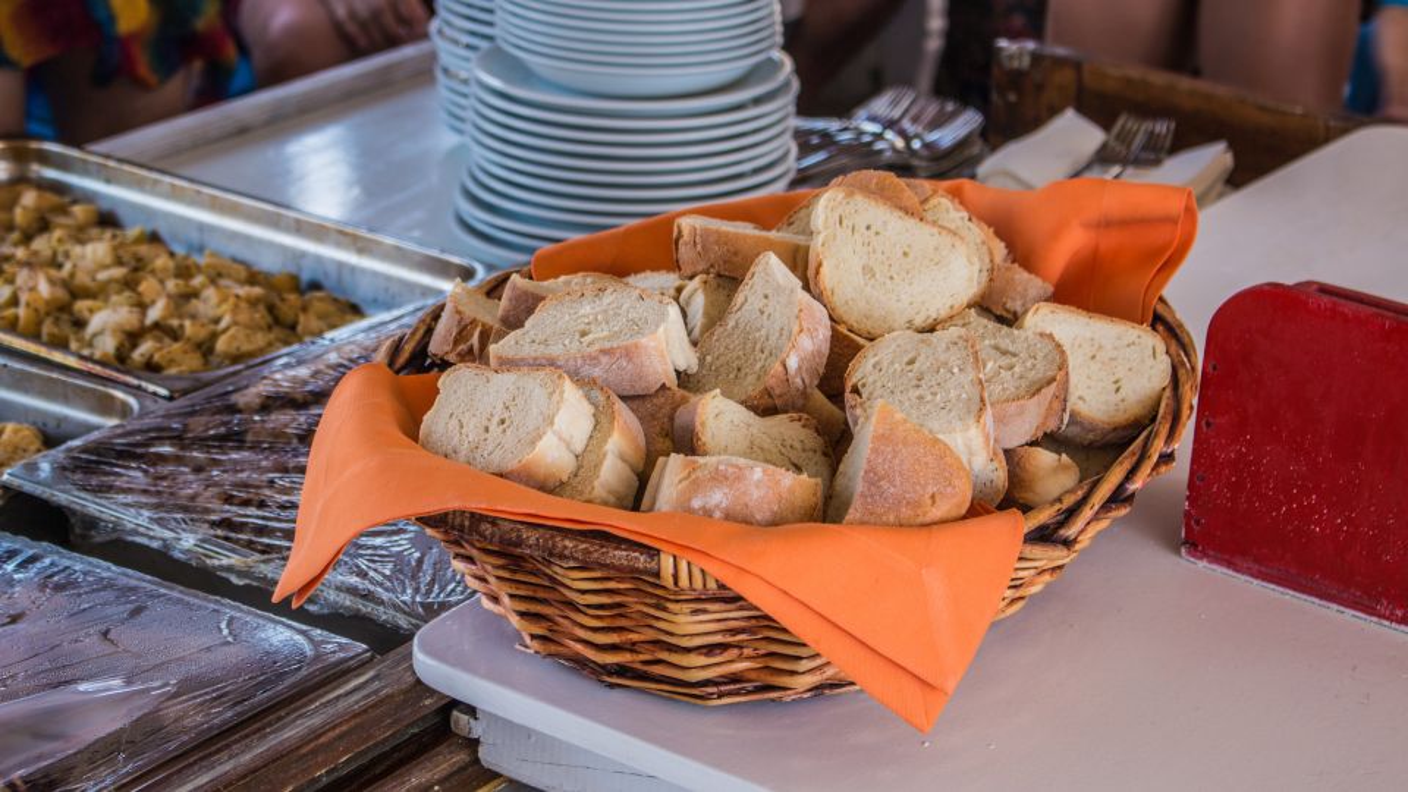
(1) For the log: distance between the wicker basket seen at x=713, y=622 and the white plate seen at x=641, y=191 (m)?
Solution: about 0.665 m
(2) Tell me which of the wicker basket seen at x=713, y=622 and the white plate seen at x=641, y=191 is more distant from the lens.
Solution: the white plate
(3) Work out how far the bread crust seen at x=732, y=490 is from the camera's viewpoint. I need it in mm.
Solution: about 1035 mm
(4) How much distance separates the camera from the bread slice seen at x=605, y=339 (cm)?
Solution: about 113.1 cm
